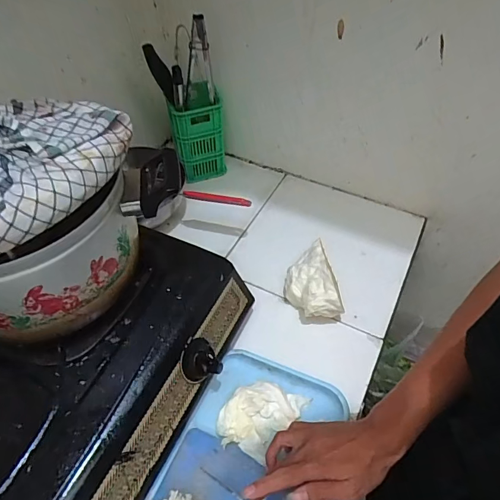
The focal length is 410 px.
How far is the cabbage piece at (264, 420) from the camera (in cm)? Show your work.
Edges: (278, 386), (241, 450)
Physical size ≈ 9.9 cm
Size in the image = sqrt((278 - 241)^2 + (450 - 386)^2) = 74 px
Depth = focal length * physical size / size in the image = 410 * 9.9 / 74 = 54.9 cm
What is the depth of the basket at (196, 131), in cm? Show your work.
Edges: (216, 91), (188, 182)
Physical size ≈ 19.7 cm
Size in the image = sqrt((216 - 188)^2 + (182 - 91)^2) = 95 px
Depth = focal length * physical size / size in the image = 410 * 19.7 / 95 = 85.0 cm
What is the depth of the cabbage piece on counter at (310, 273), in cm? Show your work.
Edges: (310, 245), (338, 318)
Physical size ≈ 12.6 cm
Size in the image = sqrt((338 - 310)^2 + (318 - 245)^2) = 78 px
Depth = focal length * physical size / size in the image = 410 * 12.6 / 78 = 66.2 cm
